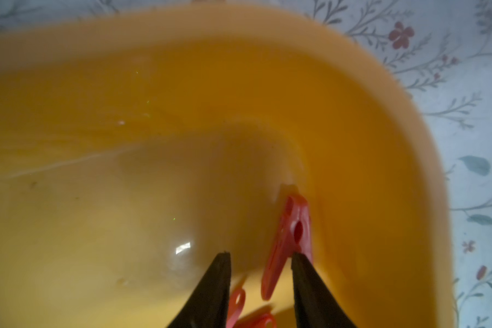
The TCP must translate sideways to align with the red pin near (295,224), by 0.02 m to the right.
